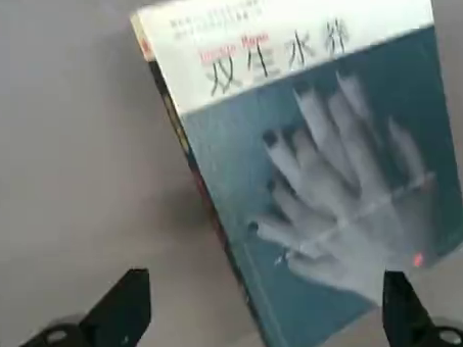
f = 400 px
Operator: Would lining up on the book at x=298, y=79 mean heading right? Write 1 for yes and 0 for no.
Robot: 1
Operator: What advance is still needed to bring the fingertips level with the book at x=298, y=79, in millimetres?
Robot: approx. 68 mm
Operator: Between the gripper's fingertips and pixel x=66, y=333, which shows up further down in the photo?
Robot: pixel x=66, y=333
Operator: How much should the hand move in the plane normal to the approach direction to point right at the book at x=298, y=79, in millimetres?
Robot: right by 12 mm / up by 80 mm
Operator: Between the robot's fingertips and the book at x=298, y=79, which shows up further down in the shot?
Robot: the robot's fingertips
